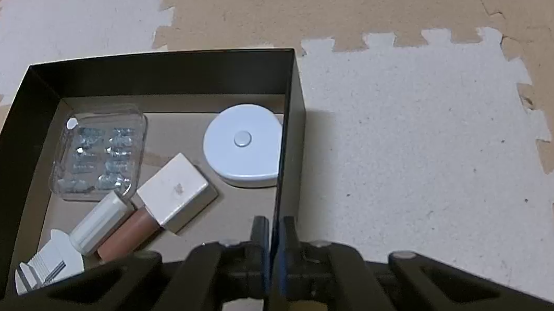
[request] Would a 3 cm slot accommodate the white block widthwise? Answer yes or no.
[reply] No.
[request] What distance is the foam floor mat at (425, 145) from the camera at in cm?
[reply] Roughly 24.1 cm.
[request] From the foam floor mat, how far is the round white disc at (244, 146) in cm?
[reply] Roughly 11.7 cm.
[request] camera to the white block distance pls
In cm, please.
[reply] Roughly 22.7 cm.
